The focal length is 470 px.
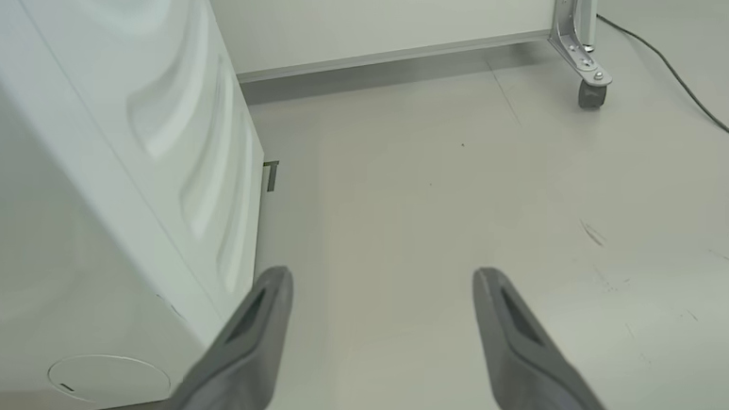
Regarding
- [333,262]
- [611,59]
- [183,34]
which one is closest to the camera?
[183,34]

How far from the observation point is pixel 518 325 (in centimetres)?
8.6

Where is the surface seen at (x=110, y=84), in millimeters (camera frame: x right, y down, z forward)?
(-173, -82, 320)

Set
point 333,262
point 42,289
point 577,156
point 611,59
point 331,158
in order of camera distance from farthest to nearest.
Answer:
point 611,59 > point 331,158 > point 577,156 > point 333,262 > point 42,289

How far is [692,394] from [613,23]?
832 millimetres

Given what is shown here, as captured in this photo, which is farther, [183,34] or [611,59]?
[611,59]

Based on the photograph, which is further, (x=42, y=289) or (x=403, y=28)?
(x=403, y=28)

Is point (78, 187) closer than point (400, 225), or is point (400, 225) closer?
point (78, 187)

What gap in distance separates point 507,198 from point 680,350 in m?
0.28

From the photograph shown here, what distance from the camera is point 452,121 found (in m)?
0.81

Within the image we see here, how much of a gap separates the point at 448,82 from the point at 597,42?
324 mm

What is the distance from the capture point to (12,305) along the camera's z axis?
1.083ft

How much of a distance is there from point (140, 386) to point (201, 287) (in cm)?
12.6

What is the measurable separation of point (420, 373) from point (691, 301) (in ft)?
1.03

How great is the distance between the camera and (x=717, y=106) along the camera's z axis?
74.9cm

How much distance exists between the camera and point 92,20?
1.018 feet

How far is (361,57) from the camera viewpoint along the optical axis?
2.881ft

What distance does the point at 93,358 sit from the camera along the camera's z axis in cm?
39.1

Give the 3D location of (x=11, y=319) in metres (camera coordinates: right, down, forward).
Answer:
(-0.268, 0.087, 0.340)

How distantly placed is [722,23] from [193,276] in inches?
43.92

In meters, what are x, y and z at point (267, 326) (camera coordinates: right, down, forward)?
(-0.018, 0.022, 0.084)

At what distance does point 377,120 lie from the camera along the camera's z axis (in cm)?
84.5

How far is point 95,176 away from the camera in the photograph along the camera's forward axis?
286 mm
